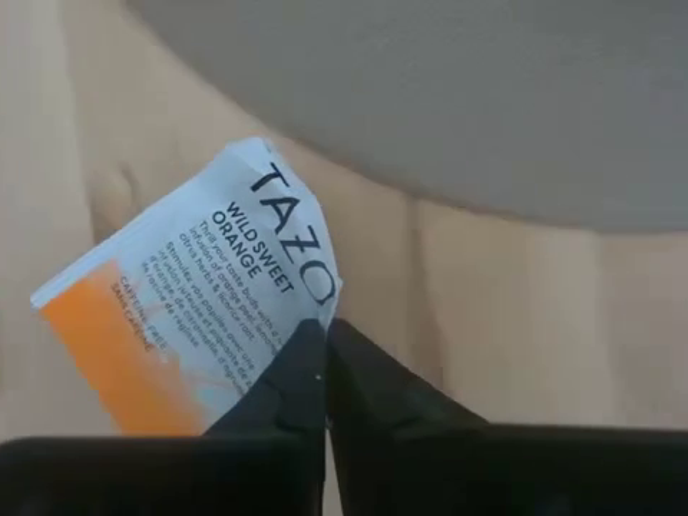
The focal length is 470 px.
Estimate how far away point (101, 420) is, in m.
0.137
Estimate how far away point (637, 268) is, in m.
0.127
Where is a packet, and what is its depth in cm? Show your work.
Pixel: (175, 308)
Edge pixels: (90, 383), (321, 210)
Size in pixels = √((321 − 90)² + (383 − 210)²) = 289 px
Physical size ≈ 7.4 cm
Depth = focal length × physical size / size in pixels = 470 × 7.4 / 289 = 12.0 cm
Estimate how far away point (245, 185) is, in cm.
11.7
